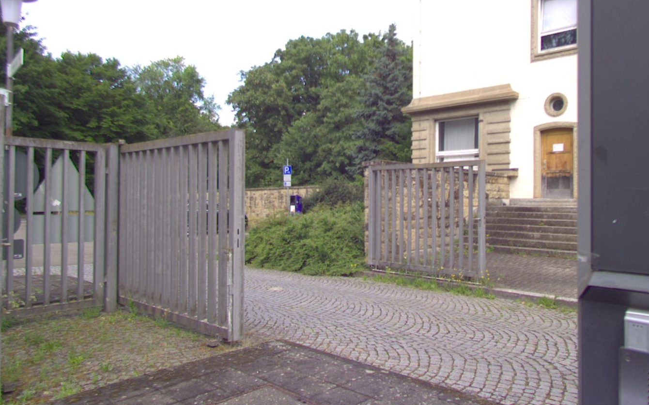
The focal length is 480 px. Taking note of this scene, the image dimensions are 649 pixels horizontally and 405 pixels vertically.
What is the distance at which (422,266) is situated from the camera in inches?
375

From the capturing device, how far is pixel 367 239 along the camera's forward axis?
427 inches

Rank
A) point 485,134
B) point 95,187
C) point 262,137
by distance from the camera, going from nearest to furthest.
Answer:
point 95,187 → point 485,134 → point 262,137

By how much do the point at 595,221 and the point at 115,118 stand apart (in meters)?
50.4

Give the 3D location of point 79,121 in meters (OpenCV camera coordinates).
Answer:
(-26.36, -8.51, 52.98)

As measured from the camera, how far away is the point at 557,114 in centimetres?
1421

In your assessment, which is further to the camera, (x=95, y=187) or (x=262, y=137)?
(x=262, y=137)

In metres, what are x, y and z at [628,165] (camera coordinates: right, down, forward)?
(8.39, -1.00, 12.95)

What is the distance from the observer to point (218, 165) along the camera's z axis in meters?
4.99

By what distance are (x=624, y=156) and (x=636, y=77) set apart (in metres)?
2.10

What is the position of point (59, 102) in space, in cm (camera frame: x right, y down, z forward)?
(-2626, -966, 4897)

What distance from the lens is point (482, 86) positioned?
16.0m

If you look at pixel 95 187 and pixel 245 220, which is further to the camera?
pixel 95 187

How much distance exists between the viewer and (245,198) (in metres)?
4.92

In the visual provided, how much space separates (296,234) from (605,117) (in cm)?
930

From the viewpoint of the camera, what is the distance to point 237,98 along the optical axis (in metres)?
50.8

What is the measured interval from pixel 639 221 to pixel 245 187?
10.1 metres

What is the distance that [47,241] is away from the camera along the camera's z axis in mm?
6096

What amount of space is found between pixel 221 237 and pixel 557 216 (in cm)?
1014

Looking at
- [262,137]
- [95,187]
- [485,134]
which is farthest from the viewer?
[262,137]

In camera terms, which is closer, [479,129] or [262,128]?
[479,129]

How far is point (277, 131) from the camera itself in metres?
49.0

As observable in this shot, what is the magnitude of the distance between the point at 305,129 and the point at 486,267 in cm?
3226
